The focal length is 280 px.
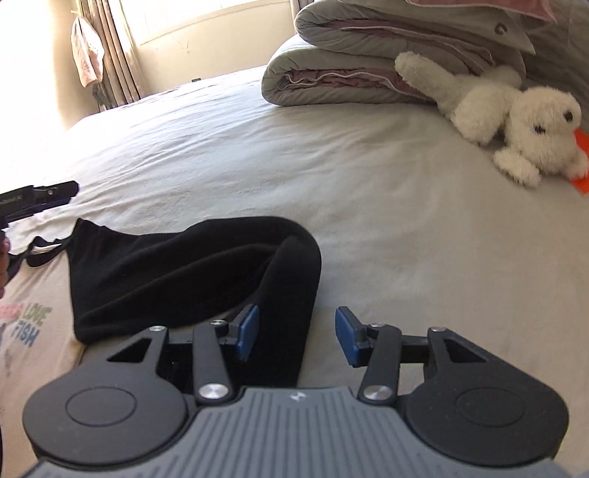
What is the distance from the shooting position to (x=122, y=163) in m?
0.51

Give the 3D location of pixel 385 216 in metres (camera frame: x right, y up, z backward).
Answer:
(0.088, 0.022, -0.259)

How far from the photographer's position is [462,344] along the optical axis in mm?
69

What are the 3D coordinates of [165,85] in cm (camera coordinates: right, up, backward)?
(-117.2, 140.5, -206.8)

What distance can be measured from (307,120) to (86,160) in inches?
25.61

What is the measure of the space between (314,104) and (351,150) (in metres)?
0.25

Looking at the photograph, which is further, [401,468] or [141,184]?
[141,184]

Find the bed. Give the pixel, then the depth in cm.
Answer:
(369,205), 27.3 cm

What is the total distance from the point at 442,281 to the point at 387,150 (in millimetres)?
210

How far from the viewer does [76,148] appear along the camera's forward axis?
2.712 feet

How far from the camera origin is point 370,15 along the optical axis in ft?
1.24

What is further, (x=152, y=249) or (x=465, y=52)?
(x=465, y=52)

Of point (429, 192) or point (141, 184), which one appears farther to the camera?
point (141, 184)

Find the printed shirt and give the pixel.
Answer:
(29, 325)

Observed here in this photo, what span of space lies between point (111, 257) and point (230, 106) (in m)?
0.53

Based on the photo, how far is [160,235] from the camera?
281 mm

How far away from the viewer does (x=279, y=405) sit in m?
0.05

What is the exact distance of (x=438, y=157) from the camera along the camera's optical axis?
314 millimetres

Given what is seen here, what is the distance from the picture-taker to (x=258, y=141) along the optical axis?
43.2cm
